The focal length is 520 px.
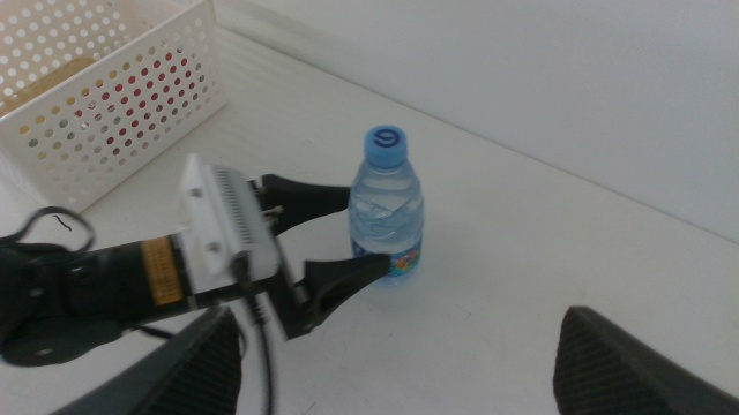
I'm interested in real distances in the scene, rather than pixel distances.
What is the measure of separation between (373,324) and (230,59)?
1.409 ft

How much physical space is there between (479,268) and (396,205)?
6.02 inches

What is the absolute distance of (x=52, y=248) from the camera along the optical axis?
32.5 cm

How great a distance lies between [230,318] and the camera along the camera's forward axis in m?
0.111

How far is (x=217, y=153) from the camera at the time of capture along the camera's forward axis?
59.3cm

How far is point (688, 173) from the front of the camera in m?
0.492

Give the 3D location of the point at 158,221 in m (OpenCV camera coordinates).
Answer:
(-0.214, 0.016, 0.532)

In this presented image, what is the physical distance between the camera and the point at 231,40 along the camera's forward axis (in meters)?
0.727

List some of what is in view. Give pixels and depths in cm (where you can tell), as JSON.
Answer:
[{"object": "small clear water bottle", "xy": [387, 208]}, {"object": "white perforated dustbin", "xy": [116, 104], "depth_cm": 50.4}]

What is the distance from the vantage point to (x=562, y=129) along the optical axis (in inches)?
21.35

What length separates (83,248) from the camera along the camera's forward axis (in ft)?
1.594

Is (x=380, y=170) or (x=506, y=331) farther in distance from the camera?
(x=506, y=331)

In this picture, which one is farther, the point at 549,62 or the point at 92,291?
the point at 549,62

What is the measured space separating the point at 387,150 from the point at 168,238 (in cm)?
15.4

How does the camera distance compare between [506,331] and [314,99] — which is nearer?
[506,331]

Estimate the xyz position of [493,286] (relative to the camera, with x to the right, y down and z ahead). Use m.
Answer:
(0.115, 0.074, 0.485)

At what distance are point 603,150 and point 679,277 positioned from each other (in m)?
0.140

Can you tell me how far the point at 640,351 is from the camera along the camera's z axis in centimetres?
9.4
